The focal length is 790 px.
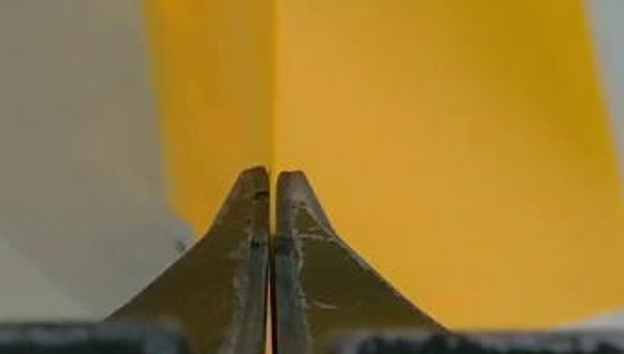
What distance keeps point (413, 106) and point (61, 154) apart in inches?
7.33

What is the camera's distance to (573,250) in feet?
1.391

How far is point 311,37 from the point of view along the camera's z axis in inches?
16.69

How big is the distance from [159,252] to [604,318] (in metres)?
0.231

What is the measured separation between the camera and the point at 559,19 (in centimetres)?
45.3

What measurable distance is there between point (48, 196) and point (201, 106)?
90mm

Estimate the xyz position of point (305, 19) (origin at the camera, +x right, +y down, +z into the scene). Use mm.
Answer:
(-4, -87, 426)

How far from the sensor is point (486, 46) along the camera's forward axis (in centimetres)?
44.0

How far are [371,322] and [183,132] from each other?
338 mm

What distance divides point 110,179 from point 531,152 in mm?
224

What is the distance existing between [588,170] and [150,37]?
24.9 centimetres

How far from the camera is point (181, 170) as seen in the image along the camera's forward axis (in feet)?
1.326

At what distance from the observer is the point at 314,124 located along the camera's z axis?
41.3 cm

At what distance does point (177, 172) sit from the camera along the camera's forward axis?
0.404m

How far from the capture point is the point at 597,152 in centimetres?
44.0

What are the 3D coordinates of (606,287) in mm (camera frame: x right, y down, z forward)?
(153, 56, 423)

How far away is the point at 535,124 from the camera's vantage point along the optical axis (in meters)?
0.435

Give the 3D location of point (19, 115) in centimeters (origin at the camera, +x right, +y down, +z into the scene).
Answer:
(-15.1, -3.2, 39.7)
